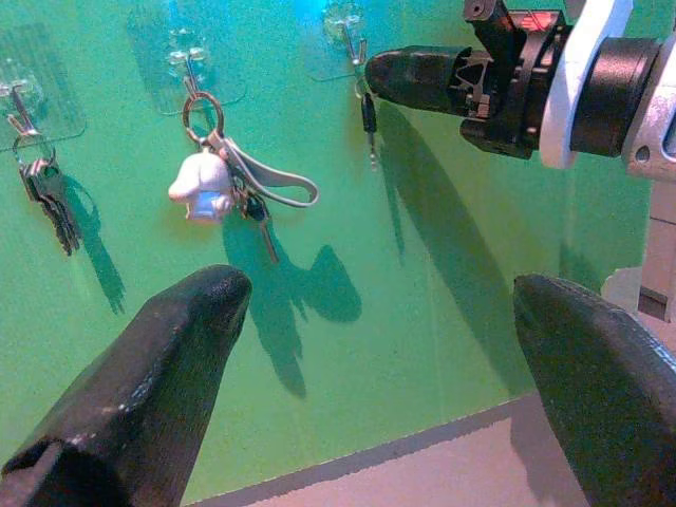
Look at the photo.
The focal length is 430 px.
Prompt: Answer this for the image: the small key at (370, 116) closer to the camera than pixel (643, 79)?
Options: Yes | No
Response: No

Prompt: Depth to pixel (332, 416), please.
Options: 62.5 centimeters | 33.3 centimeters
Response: 33.3 centimeters

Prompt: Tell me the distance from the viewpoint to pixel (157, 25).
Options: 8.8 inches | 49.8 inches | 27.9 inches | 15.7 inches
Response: 8.8 inches

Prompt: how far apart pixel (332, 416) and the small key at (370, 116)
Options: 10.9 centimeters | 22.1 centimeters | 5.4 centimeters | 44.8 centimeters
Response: 22.1 centimeters

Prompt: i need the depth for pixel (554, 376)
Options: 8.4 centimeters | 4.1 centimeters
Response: 8.4 centimeters

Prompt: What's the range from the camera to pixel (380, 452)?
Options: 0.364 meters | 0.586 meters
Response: 0.364 meters

